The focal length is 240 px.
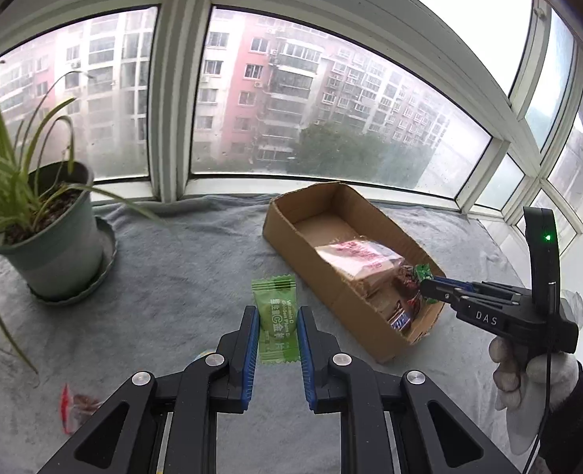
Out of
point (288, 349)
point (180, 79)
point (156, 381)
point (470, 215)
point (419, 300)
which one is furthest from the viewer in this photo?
point (470, 215)

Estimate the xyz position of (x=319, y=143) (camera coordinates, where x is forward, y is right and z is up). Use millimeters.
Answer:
(429, 53, 174)

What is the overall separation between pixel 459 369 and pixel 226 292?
1.217 ft

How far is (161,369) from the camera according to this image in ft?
0.612

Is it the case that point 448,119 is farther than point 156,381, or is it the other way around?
point 448,119

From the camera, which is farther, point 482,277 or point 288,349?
point 482,277

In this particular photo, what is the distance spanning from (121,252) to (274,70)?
0.338 meters

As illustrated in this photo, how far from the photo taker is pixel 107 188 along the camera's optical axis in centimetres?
31.2

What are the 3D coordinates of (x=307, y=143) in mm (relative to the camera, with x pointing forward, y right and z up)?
(422, 30, 171)

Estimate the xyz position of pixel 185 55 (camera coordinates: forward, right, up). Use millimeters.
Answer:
(210, -122, 221)

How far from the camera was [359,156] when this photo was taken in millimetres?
480

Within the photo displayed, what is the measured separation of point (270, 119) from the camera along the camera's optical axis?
1.196 feet

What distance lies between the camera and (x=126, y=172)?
0.329 m

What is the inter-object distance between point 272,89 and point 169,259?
0.291 m

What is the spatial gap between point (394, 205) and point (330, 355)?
1.808ft

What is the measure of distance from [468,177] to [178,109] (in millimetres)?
859

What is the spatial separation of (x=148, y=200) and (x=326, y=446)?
40.7 centimetres

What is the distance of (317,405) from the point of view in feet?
0.199

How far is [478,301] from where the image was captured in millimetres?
146

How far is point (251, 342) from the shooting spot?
0.086 meters

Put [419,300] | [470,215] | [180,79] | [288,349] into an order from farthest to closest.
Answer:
[470,215] > [419,300] > [180,79] > [288,349]

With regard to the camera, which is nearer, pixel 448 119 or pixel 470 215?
pixel 448 119

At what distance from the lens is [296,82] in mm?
329
